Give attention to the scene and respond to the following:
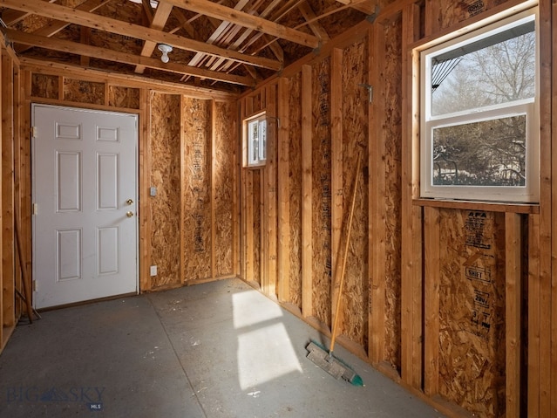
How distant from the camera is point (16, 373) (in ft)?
7.44

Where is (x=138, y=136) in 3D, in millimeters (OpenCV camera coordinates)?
(-1883, -970, 3932)

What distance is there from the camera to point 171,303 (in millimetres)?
3666

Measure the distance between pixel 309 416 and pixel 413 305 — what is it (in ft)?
3.34

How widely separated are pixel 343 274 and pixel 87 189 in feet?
10.6

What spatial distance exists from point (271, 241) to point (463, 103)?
2554mm

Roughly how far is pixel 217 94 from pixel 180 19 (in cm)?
113

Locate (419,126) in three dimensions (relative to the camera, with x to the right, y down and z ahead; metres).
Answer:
(1.00, -0.59, 2.08)

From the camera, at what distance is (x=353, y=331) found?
2663mm

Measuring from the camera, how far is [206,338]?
281 cm

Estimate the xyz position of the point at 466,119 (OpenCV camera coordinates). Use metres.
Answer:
(1.18, -0.56, 1.83)

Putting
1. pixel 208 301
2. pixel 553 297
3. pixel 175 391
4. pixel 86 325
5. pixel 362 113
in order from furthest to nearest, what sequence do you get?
pixel 208 301
pixel 86 325
pixel 362 113
pixel 175 391
pixel 553 297

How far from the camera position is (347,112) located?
266 cm

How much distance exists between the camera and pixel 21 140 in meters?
3.29

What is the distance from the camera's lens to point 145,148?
3.98 metres

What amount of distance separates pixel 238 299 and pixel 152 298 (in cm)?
112

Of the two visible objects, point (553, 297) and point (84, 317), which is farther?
point (84, 317)

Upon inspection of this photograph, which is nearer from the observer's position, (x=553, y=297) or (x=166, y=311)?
(x=553, y=297)

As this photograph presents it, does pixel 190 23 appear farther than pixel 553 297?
Yes

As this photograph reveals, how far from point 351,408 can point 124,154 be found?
148 inches

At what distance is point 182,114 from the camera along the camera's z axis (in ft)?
13.9

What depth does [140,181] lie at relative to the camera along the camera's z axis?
13.0 feet

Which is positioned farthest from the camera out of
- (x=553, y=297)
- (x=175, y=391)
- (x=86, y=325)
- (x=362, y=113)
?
(x=86, y=325)
